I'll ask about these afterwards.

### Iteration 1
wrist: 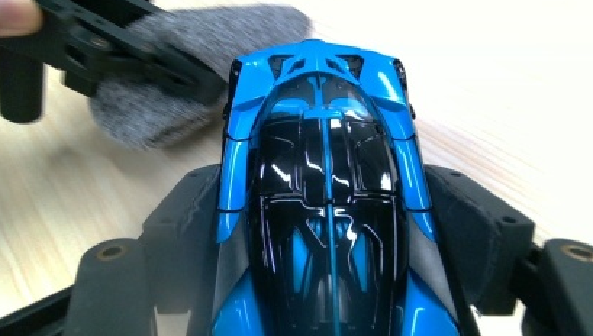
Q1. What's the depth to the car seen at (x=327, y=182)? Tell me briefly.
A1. Around 7.5 cm.

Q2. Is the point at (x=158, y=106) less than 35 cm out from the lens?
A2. Yes.

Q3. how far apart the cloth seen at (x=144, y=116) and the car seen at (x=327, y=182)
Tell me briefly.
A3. My estimate is 13.2 cm.


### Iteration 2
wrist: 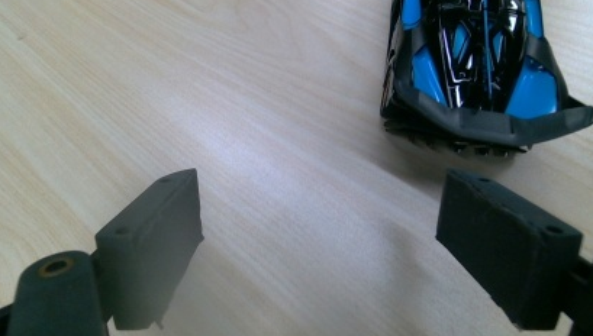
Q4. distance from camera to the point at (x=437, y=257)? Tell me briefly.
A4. Approximately 12.0 cm.

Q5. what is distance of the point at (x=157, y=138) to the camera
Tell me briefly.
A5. Approximately 14.9 cm.

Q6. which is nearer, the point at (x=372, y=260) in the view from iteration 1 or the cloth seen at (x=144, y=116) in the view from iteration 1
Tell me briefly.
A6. The point at (x=372, y=260) in the view from iteration 1 is closest.

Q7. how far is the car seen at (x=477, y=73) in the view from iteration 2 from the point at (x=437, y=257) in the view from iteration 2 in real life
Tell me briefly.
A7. 7.3 cm

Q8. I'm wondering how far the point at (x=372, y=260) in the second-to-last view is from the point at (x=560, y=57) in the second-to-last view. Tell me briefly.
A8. Just about 24.6 cm.

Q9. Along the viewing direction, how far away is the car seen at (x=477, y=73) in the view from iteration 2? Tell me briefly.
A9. 12.2 cm or so.

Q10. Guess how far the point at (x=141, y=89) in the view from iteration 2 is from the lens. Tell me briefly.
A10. Approximately 16.3 cm.

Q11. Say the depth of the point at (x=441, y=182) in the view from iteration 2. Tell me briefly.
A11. I'd say 13.3 cm.

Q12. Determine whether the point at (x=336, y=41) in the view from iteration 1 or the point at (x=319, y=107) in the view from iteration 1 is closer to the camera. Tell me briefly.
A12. The point at (x=319, y=107) in the view from iteration 1 is nearer.

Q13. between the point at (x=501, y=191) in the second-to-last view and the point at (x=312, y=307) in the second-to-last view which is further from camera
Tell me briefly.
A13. The point at (x=501, y=191) in the second-to-last view is farther.

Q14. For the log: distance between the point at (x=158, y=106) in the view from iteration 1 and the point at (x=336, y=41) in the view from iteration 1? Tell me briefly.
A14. 16.0 cm

